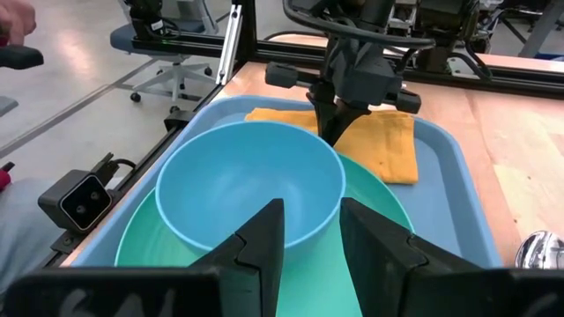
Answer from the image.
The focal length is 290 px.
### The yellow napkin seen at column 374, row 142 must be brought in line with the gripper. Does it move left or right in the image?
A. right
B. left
B

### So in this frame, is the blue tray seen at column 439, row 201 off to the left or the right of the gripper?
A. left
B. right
B

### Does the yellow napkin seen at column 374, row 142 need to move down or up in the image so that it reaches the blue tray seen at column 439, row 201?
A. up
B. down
B

